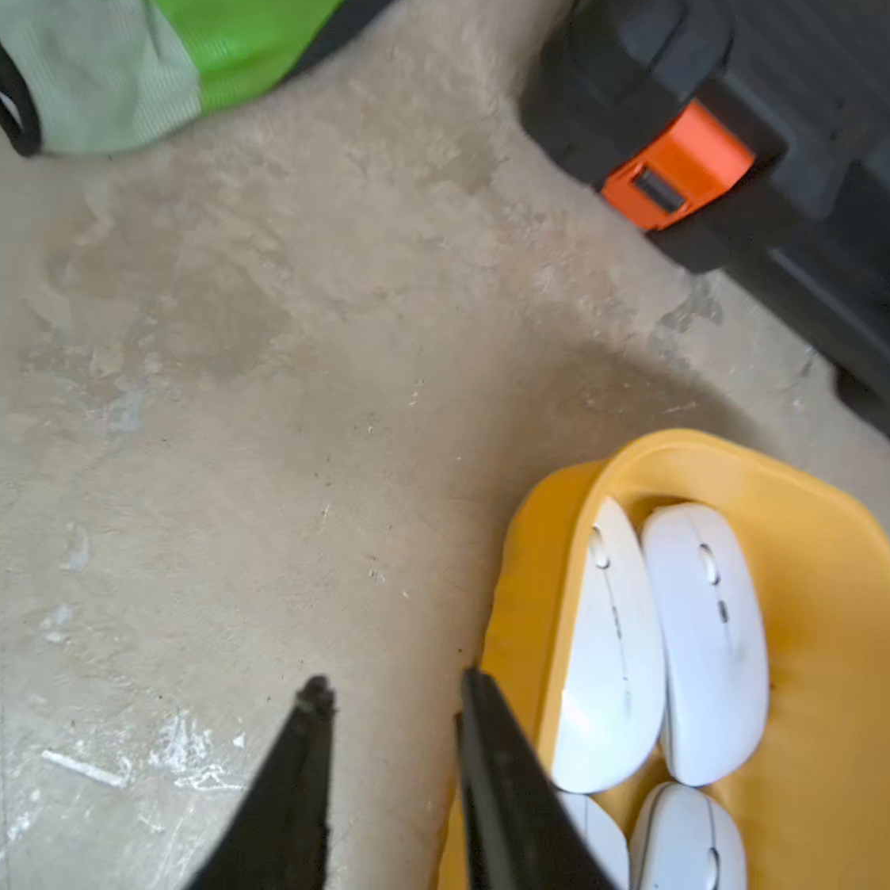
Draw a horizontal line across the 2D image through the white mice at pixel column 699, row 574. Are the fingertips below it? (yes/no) Yes.
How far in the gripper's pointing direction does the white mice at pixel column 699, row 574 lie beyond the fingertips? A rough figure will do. 11 cm in the pointing direction.
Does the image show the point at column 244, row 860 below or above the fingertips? In the image, the point at column 244, row 860 is below the fingertips.
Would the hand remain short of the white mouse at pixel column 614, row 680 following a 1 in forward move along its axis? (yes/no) Yes.
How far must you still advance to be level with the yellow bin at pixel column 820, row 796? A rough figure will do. 6 cm from the fingertips.
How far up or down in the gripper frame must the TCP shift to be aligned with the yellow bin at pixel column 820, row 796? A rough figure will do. The up/down offset of the yellow bin at pixel column 820, row 796 from the tool axis, in gripper coordinates, is 14 cm down.
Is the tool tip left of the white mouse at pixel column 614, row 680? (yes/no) Yes.
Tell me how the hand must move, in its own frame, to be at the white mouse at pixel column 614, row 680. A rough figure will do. You'd move 8 cm to the right, 8 cm down and 7 cm forward.
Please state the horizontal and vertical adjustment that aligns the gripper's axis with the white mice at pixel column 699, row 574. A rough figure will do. Aligning the claw with the white mice at pixel column 699, row 574 in the gripper's frame takes 12 cm to the right and 7 cm down.
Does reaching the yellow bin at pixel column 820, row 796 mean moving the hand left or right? Right, that's it.
